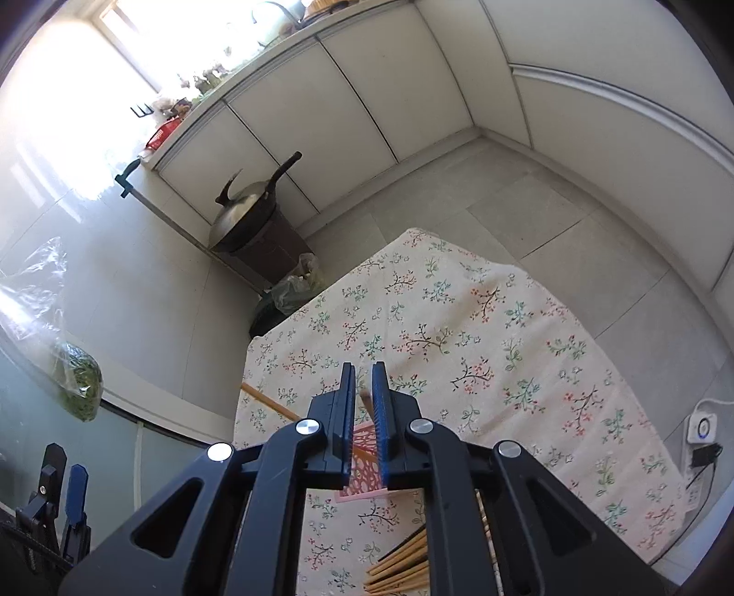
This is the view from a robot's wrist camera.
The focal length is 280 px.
Prompt: Find the depth of the surface at (336, 347). Roughly is fine. Spell it out.
Response: forty-six centimetres

Prompt: Find the depth of the surface at (175, 224). Roughly is fine. Spell it out.
Response: sixty-nine centimetres

Prompt: Find the depth of the surface at (181, 394). Roughly is fine. Spell it out.
Response: fifty-eight centimetres

Prompt: Find the depth of the surface at (305, 184). Roughly is fine. Spell it out.
Response: one hundred seven centimetres

Prompt: Find the depth of the surface at (264, 256). Roughly is fine. Spell it out.
Response: ninety-four centimetres

Prompt: Find the depth of the surface at (438, 186). Roughly is fine. Spell it out.
Response: one hundred two centimetres

Prompt: Distance from the surface at (438, 186) to the surface at (264, 256)? Roughly is fine. Spell it out.
Response: seventy-one centimetres

Prompt: Estimate the camera's range to the surface at (284, 439). Roughly is fine. Spell it out.
Response: seven centimetres

